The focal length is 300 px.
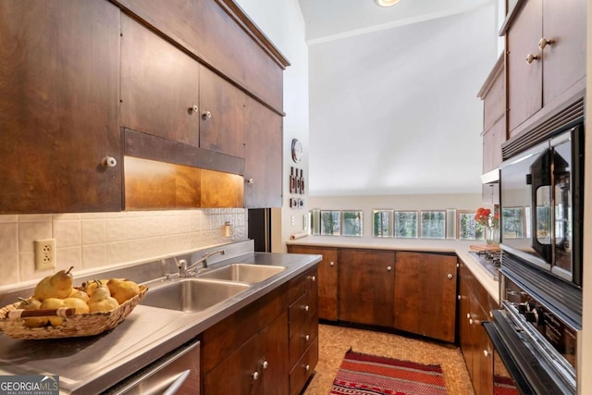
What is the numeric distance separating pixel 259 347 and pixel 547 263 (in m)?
1.23

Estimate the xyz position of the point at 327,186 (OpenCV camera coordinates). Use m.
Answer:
(0.58, -0.20, 5.50)

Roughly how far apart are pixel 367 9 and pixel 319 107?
4.57ft

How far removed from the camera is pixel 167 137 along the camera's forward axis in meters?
1.36

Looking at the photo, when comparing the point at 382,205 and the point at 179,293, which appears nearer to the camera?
the point at 179,293

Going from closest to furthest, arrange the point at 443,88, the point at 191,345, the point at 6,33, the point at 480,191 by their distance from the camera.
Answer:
the point at 6,33
the point at 191,345
the point at 443,88
the point at 480,191

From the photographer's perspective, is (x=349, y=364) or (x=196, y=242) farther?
(x=349, y=364)

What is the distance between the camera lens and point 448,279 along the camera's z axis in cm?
280

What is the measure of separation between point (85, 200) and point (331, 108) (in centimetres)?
355

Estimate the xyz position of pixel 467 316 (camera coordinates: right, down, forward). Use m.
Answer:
(1.30, 0.90, 2.29)

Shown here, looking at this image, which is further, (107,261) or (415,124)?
(415,124)

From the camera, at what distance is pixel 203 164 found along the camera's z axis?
159 centimetres

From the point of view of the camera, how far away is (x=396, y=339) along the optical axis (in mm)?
2967

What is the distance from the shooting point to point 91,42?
3.36ft

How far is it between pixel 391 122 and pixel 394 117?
94 mm

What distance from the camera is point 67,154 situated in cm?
97

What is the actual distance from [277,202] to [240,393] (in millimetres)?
1389

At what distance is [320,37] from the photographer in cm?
329

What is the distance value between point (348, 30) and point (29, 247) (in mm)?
3140

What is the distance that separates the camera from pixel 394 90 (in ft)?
12.3

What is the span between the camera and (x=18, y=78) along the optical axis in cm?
83

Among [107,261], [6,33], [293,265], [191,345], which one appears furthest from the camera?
[293,265]

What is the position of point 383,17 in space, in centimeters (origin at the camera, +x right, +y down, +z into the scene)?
(86, -177, 297)
